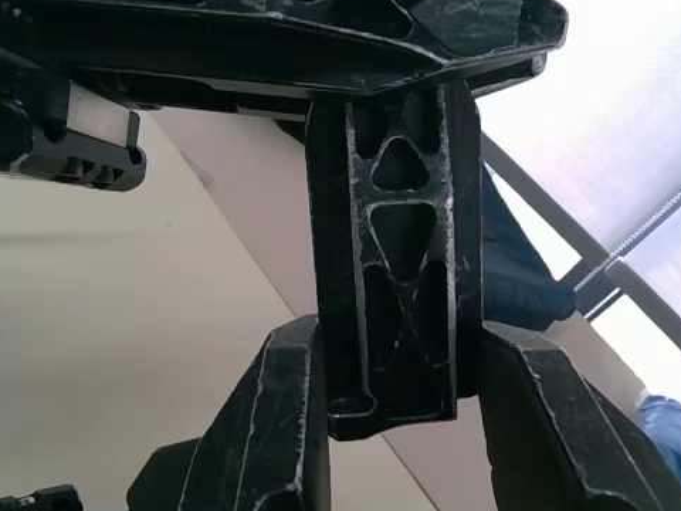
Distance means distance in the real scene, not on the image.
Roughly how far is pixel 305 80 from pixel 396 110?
0.051 feet

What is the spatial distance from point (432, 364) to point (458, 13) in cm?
5.3

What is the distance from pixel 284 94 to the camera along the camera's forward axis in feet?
0.273

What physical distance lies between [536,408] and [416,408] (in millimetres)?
29

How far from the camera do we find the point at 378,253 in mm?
90

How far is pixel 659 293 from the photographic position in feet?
2.467

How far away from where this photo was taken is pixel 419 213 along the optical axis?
0.293 ft

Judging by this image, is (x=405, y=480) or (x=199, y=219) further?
(x=199, y=219)

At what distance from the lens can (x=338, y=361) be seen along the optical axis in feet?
0.306

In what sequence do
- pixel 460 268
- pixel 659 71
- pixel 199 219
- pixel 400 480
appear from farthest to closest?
pixel 659 71 → pixel 199 219 → pixel 400 480 → pixel 460 268

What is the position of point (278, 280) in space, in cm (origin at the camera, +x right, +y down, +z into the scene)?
(-4.3, 1.8, 39.5)

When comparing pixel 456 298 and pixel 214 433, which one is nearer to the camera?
pixel 214 433

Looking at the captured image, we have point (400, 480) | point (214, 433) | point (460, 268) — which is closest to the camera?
point (214, 433)

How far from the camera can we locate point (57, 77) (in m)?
0.084

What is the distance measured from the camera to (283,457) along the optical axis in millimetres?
62

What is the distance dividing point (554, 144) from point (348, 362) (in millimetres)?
808

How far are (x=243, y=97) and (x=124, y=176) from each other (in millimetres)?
56

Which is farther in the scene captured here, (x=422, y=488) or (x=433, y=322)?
(x=422, y=488)

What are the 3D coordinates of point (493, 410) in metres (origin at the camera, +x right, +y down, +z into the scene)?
(0.024, 0.024, 0.084)

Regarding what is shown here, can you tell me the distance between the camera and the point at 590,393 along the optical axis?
6.9cm

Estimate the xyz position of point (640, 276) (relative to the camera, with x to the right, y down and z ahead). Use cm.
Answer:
(42.4, 2.9, 76.5)

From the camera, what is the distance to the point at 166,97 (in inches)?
3.49

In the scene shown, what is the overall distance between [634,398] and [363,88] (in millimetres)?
603
